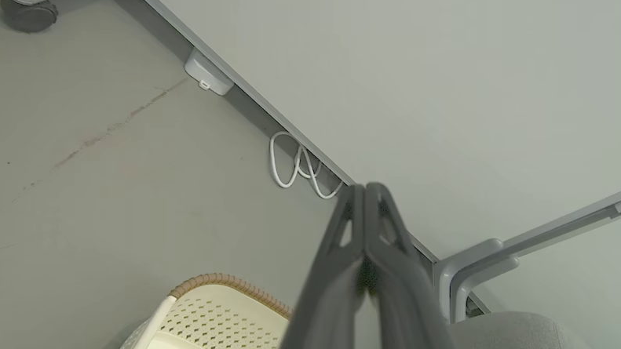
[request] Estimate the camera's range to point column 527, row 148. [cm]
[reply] 70.9
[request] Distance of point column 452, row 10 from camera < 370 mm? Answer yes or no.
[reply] No.
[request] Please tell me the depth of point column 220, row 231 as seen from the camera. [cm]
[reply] 67.9
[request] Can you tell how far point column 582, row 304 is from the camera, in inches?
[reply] 36.5
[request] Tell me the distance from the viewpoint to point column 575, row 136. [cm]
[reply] 66.6
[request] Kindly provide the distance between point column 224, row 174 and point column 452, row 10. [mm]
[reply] 494
